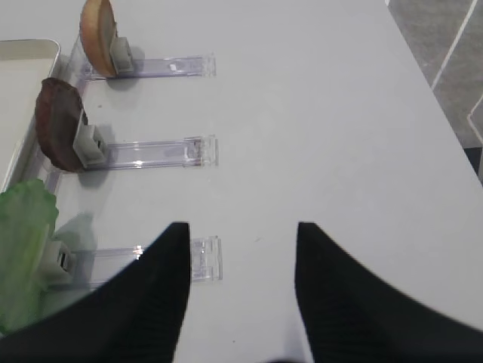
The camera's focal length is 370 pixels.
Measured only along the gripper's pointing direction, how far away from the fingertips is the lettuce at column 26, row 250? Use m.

about 0.131 metres

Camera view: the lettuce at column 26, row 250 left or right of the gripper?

left

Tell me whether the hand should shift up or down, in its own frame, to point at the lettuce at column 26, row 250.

down

